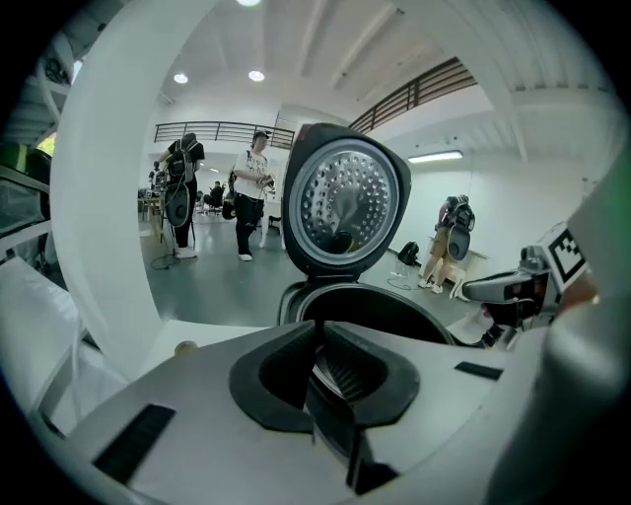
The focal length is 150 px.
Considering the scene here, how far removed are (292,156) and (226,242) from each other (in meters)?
2.618

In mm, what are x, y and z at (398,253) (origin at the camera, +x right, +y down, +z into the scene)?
(1844, 88, 3182)

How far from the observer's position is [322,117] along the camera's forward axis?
178.42 inches

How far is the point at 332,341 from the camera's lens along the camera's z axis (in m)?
0.090

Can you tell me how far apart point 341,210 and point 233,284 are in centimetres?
149.3

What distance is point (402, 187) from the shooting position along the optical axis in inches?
10.47

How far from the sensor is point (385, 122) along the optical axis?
2270 mm

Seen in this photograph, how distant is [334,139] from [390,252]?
389.9 cm

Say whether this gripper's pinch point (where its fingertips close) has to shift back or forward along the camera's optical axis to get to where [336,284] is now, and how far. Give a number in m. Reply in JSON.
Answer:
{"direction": "forward", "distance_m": 0.161}

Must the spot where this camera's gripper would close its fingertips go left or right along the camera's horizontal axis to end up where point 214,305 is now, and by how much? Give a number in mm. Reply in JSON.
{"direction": "left", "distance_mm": 879}

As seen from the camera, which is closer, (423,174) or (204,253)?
(204,253)

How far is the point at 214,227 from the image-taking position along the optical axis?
287.8 cm

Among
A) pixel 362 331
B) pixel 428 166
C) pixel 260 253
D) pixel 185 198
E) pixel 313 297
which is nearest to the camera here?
pixel 362 331

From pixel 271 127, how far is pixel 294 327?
6.242 meters

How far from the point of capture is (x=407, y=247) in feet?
9.877

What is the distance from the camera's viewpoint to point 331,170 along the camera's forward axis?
8.58 inches

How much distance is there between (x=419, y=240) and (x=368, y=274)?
1.748 m

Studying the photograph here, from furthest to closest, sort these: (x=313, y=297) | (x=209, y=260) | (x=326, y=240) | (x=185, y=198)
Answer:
(x=209, y=260)
(x=185, y=198)
(x=326, y=240)
(x=313, y=297)

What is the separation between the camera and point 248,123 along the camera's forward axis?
3928 millimetres

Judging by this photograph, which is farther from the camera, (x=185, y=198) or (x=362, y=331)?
(x=185, y=198)

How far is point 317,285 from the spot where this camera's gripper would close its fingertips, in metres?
0.166

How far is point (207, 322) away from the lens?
2.882 feet

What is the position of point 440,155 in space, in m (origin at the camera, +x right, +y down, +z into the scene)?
(2.136, -1.674, 1.905)

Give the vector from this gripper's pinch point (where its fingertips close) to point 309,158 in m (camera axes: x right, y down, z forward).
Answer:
(-0.022, -0.184, 0.080)

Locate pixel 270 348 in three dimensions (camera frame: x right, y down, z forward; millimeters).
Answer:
(-25, 51, 66)

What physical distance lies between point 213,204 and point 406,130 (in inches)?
206.84

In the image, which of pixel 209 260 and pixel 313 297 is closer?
pixel 313 297
